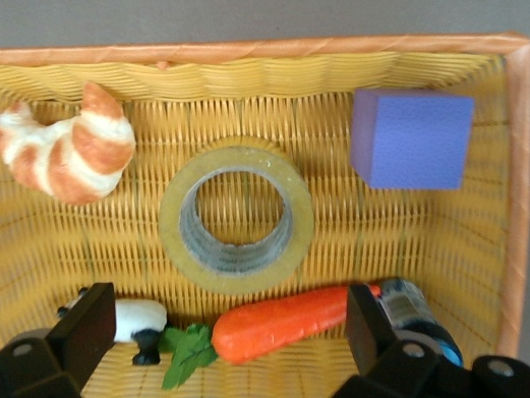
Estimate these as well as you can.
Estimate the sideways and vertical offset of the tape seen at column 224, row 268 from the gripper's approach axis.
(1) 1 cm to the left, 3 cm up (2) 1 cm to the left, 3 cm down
(2)
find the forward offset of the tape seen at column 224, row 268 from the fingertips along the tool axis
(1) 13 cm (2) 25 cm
(1)
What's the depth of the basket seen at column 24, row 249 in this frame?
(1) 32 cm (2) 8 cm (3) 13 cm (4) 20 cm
(1)
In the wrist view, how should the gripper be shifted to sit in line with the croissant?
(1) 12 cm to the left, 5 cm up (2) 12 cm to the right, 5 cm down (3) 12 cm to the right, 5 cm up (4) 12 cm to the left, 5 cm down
(1)
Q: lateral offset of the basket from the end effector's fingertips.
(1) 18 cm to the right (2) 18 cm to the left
(2)
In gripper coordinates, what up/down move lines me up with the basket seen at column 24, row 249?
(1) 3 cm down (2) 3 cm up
(1)
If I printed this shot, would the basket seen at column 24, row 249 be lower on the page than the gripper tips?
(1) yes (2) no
(2)
